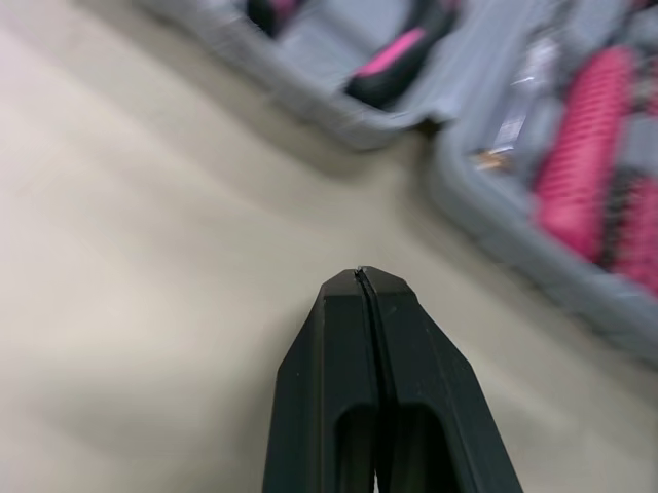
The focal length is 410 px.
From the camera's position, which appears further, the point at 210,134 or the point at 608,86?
the point at 608,86

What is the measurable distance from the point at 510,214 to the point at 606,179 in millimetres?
36

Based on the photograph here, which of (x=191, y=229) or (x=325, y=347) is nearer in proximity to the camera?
(x=325, y=347)

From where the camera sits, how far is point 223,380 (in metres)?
0.09

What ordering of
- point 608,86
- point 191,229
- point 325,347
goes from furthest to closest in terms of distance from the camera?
point 608,86
point 191,229
point 325,347

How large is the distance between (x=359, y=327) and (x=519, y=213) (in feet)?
0.20

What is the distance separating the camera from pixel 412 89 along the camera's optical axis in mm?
107

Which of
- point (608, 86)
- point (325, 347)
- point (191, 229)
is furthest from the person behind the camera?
point (608, 86)

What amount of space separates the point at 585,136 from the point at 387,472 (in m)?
0.11

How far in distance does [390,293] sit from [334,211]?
1.61 inches

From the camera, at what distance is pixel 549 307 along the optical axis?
0.12 meters

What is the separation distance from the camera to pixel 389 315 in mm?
68

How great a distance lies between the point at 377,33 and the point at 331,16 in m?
0.01

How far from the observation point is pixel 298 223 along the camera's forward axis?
10.5 cm

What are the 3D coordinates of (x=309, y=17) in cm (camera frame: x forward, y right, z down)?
(11.3, -0.5, -6.4)

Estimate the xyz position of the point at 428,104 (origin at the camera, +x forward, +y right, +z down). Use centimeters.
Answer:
(10.4, 2.6, -3.7)

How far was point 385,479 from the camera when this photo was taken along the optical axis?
0.06 meters

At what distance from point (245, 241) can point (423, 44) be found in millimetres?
72

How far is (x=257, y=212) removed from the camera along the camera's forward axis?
0.338 ft

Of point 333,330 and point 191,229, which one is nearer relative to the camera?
point 333,330

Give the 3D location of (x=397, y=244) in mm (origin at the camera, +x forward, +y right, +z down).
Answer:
(111, 19, 0)

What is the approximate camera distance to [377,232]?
0.11 metres

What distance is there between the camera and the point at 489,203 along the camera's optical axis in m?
0.10
